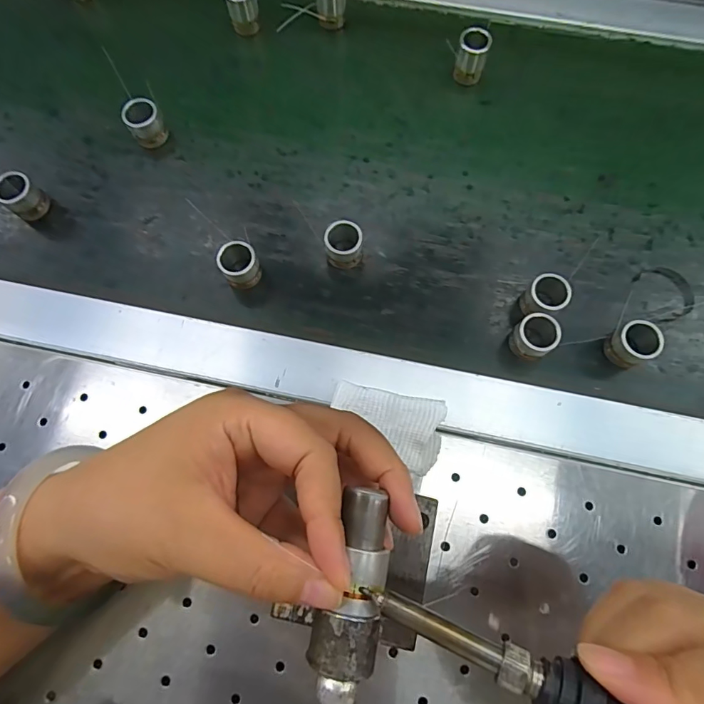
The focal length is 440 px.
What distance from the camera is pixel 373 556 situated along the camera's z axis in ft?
0.56

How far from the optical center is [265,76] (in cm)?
35.8

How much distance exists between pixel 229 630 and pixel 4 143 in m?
0.38

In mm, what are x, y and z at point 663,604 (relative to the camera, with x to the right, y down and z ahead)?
(102, 83, 146)

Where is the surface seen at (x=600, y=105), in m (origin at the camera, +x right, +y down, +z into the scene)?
(0.192, -0.191, 0.344)

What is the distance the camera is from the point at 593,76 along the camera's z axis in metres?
0.35

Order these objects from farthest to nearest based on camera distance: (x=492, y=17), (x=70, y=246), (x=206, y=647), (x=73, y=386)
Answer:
(x=492, y=17), (x=70, y=246), (x=73, y=386), (x=206, y=647)

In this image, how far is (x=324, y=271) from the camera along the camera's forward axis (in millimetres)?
312

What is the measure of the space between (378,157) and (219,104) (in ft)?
0.44

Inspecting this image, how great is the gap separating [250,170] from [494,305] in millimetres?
203

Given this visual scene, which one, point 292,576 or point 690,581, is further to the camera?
point 690,581

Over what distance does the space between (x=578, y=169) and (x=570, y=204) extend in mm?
32

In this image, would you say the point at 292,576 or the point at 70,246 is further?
the point at 70,246

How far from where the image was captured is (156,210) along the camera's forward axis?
1.069ft

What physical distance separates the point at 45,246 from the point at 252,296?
153 mm

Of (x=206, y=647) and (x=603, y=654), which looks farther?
(x=206, y=647)

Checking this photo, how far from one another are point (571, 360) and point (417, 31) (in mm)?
297

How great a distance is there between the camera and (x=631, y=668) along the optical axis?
13.1 cm

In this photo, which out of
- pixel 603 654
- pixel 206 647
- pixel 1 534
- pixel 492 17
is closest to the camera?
pixel 603 654

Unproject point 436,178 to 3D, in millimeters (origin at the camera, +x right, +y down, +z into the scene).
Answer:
(62, -128, 328)

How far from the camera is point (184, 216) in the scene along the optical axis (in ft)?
1.06

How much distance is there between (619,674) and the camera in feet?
0.43

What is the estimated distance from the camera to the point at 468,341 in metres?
0.29
